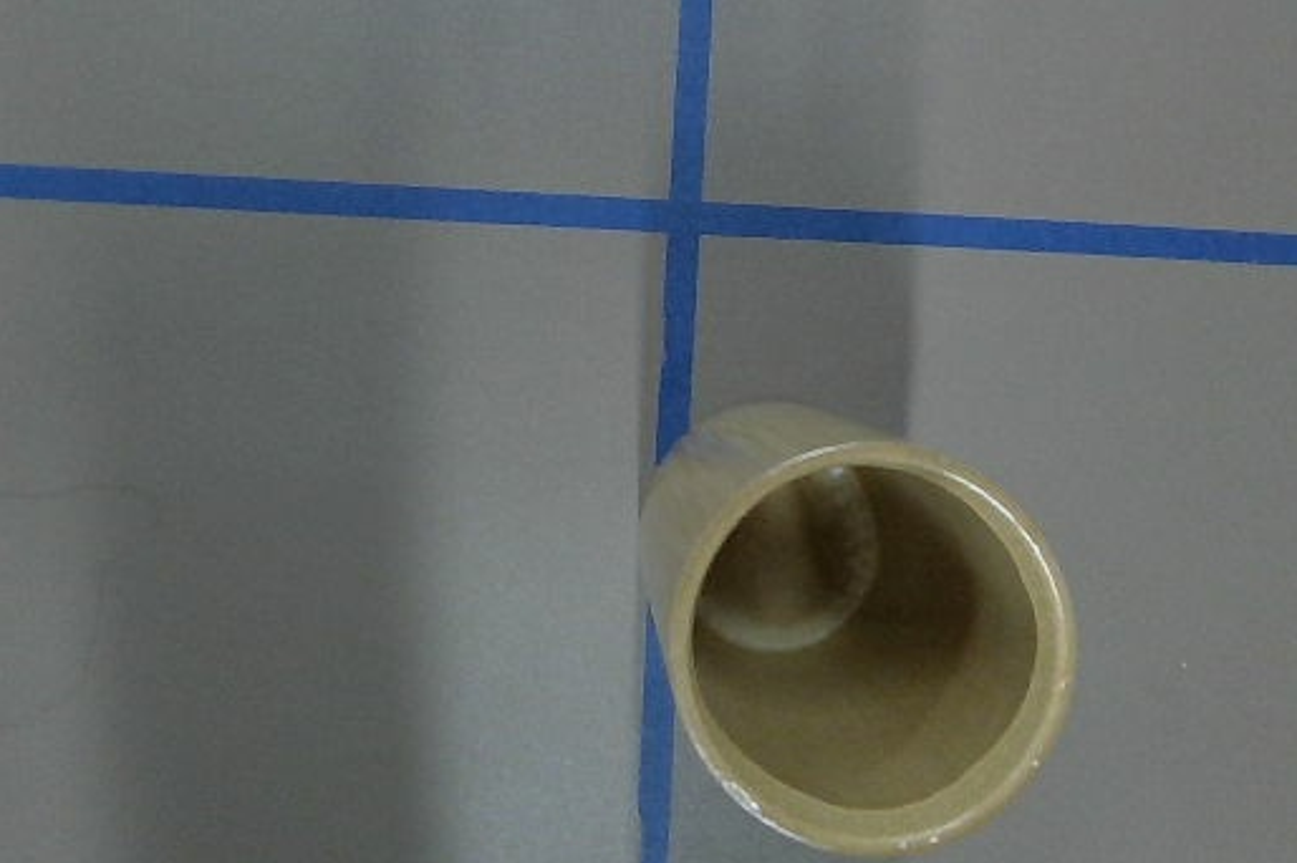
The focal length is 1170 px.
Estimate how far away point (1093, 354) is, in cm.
36.5
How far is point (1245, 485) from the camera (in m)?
0.368
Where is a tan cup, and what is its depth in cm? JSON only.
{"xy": [861, 609], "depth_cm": 34.7}
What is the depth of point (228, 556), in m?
0.350
